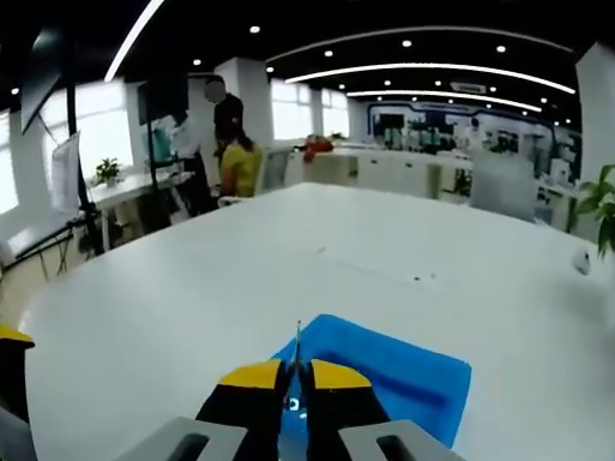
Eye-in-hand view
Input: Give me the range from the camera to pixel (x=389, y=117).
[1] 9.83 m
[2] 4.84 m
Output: 2
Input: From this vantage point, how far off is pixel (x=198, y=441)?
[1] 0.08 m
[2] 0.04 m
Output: 2
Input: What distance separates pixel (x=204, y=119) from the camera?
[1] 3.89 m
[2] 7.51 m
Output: 1
